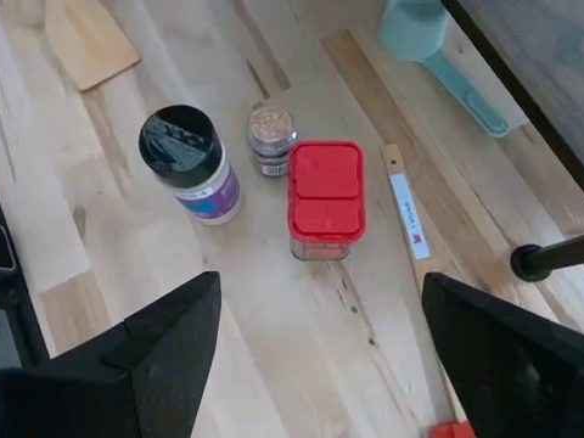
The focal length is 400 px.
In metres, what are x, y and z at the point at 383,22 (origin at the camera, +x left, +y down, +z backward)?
(-0.083, -0.179, -0.358)

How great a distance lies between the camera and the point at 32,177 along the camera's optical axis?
0.34 meters

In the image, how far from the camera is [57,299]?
0.31 meters

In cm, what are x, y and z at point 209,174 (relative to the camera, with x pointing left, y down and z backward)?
(4.9, -2.7, -23.5)

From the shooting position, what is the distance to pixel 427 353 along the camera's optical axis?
297 mm

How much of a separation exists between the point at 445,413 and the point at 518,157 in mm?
217

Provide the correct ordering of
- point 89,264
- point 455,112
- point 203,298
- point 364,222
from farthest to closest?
point 455,112
point 89,264
point 364,222
point 203,298

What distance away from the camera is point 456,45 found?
367 millimetres

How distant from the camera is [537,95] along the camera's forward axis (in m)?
0.23

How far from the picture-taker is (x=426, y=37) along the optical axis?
0.34 metres

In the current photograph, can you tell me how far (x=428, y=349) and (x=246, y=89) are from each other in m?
0.27

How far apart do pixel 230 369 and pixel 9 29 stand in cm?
38.8

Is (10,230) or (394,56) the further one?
(394,56)

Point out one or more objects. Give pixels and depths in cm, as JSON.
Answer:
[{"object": "teal scoop", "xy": [425, 35], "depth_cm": 34.0}, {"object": "tiny pale jar", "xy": [270, 128], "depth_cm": 28.2}, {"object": "red jar", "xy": [325, 200], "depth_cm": 24.4}]

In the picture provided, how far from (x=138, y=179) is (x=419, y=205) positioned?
0.24 m

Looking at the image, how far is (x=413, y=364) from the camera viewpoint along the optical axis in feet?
0.97

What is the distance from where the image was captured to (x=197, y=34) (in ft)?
1.23

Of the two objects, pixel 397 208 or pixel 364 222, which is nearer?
pixel 364 222
